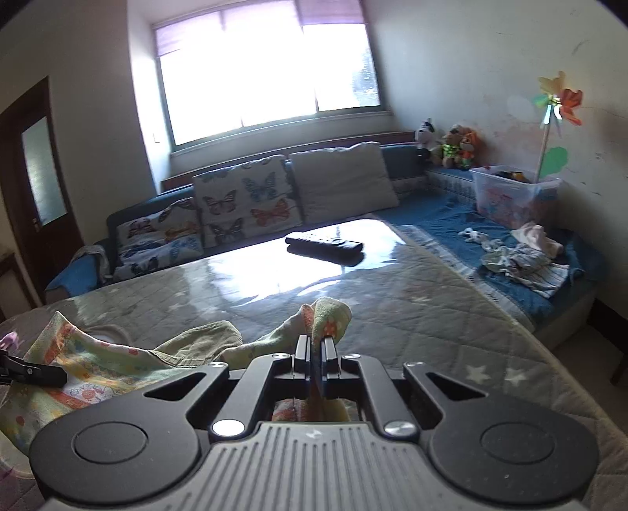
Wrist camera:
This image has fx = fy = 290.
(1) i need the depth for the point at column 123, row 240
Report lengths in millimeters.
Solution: 1626
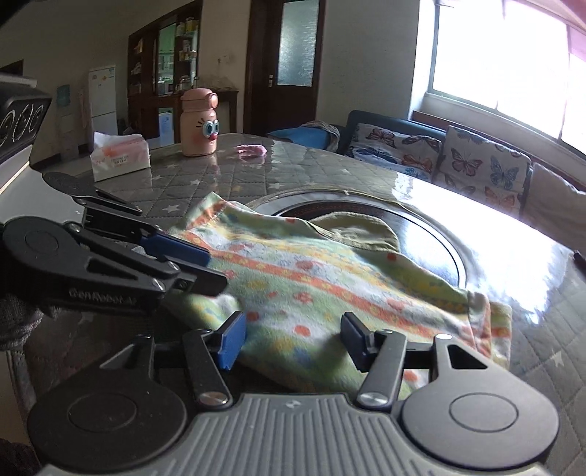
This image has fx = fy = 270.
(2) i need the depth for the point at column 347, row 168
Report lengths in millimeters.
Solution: 536
